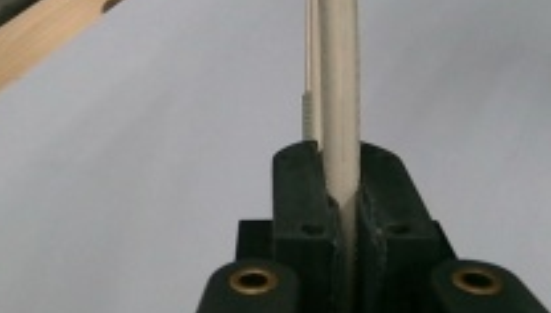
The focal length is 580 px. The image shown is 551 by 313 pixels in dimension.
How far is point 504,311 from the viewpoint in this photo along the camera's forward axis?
66mm

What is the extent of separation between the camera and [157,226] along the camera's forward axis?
0.388 metres

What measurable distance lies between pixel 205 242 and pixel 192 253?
11mm

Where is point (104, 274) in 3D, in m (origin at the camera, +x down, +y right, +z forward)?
(0.075, -0.109, 0.365)

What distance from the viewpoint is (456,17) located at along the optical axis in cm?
53.1

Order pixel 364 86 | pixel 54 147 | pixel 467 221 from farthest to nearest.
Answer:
1. pixel 364 86
2. pixel 54 147
3. pixel 467 221

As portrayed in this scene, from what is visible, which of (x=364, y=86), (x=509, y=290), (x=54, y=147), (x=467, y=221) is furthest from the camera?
(x=364, y=86)

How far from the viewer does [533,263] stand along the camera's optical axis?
36.7cm

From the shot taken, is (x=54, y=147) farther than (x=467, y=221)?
Yes

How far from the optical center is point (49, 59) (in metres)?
0.498

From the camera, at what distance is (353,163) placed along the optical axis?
92 mm

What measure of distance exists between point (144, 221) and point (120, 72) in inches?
6.11

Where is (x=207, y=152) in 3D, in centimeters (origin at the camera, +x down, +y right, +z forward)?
(-0.3, -5.1, 43.1)

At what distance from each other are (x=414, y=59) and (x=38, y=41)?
34.8 cm

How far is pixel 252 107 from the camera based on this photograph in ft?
1.509

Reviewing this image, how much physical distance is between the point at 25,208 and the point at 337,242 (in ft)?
1.194

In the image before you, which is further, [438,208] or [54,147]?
[54,147]

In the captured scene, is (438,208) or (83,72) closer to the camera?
(438,208)

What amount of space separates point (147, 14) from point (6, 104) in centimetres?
15.2

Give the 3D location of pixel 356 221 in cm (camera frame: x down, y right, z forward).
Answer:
(1.0, 1.3, 9.1)

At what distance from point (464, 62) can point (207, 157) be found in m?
0.236

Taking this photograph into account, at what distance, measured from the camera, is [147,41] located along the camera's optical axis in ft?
1.683

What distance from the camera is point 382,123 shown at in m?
0.448
